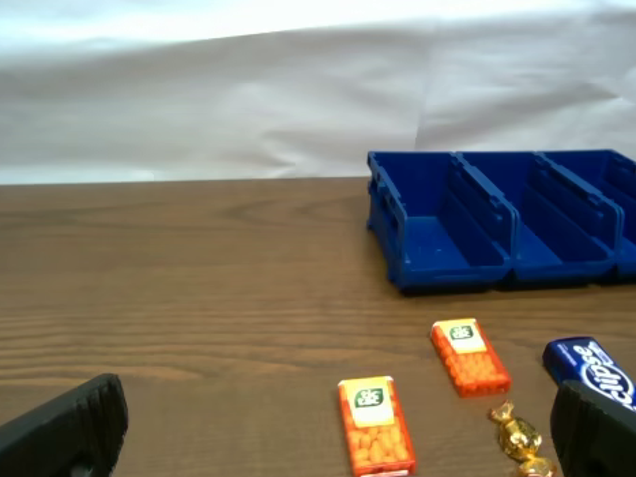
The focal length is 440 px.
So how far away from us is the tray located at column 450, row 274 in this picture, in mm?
about 381 millimetres

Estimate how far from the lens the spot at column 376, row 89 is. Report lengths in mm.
about 576 millimetres

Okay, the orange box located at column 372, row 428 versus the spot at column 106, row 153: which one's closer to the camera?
the orange box located at column 372, row 428

